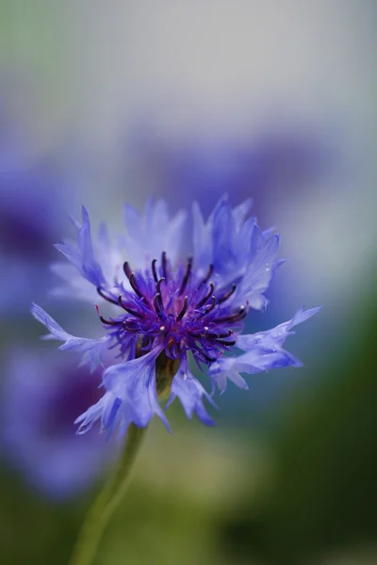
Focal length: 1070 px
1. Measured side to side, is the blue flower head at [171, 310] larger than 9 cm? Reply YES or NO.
NO
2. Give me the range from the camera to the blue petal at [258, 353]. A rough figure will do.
14 cm, roughly.
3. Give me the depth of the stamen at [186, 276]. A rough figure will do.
The camera is 16 cm from the stamen at [186, 276].
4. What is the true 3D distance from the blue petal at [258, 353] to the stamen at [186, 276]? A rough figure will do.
I'd say 3 cm.
